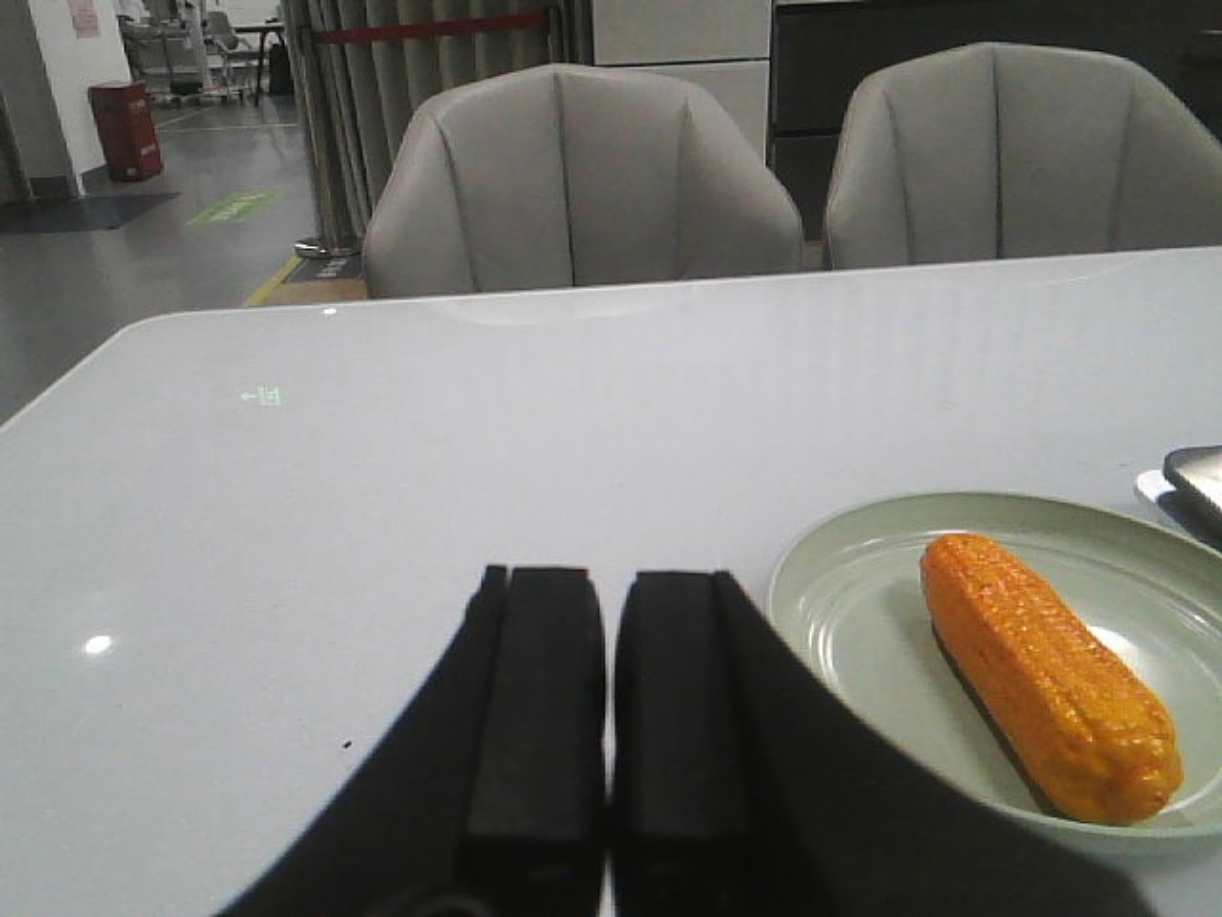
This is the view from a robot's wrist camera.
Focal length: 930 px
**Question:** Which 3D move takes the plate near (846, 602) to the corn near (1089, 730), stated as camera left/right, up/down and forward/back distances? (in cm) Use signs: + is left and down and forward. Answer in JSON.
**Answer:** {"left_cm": -4.4, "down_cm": 1.6, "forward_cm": -11.2}

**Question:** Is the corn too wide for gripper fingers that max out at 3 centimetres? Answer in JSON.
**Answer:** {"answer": true}

